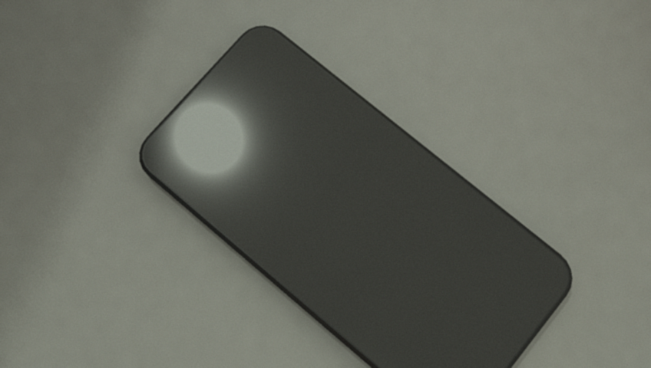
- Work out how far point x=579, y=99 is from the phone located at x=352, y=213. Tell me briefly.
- Best guess: 95 mm.
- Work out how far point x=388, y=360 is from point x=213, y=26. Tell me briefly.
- Best guess: 137 mm.
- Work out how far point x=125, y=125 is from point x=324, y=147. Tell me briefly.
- Best guess: 74 mm.
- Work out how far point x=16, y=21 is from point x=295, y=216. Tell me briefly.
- Best guess: 130 mm.
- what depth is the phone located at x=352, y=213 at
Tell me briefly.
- Approximately 249 mm.
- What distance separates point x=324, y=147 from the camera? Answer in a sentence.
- Its depth is about 254 mm.
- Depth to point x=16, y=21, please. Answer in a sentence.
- Its depth is about 272 mm.
